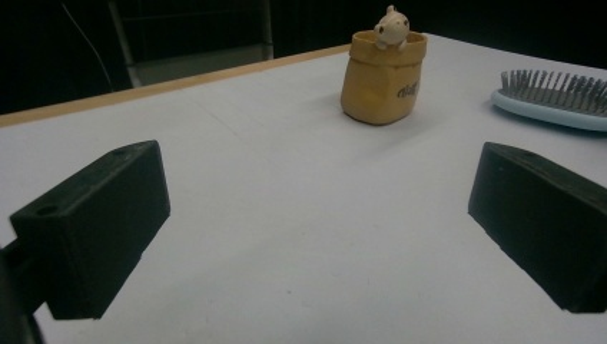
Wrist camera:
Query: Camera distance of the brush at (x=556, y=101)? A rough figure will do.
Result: approximately 330mm
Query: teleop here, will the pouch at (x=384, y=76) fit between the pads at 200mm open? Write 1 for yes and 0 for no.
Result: 1
